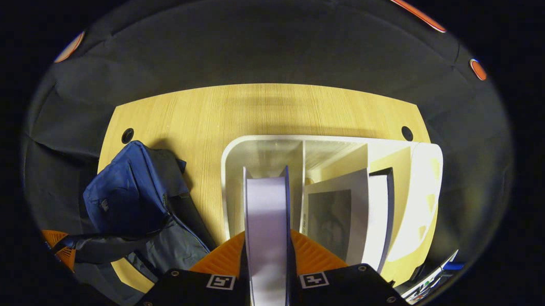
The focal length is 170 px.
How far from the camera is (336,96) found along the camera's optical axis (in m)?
0.424

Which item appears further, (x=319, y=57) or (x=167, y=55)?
(x=319, y=57)

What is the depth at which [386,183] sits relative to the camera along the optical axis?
0.381 ft

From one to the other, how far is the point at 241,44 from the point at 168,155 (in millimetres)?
292

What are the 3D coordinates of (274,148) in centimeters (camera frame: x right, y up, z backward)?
(0.3, 0.6, -19.4)

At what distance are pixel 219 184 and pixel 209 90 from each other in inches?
11.29

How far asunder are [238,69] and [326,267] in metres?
0.399

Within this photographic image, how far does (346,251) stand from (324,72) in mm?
395

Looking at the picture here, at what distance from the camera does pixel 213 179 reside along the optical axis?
344 millimetres

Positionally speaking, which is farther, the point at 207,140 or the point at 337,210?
the point at 207,140

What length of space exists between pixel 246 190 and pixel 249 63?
314 mm

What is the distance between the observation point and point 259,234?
0.102 meters

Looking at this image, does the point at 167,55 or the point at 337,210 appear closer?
the point at 337,210

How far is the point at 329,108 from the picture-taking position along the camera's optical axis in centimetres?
41.1

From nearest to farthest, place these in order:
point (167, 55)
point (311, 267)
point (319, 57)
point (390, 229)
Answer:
point (311, 267)
point (390, 229)
point (167, 55)
point (319, 57)

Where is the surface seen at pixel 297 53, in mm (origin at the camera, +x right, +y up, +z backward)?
(51, 220, -266)

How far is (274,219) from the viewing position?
10.7 cm

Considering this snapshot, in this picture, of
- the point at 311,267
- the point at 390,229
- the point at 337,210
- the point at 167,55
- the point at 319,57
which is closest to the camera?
the point at 311,267

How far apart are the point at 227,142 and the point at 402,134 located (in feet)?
1.708

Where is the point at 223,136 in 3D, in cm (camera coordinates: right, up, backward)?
(-11.4, 4.4, -37.3)

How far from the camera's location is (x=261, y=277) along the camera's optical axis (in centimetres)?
8.9

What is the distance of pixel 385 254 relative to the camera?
0.095 m

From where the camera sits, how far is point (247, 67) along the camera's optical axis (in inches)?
12.63
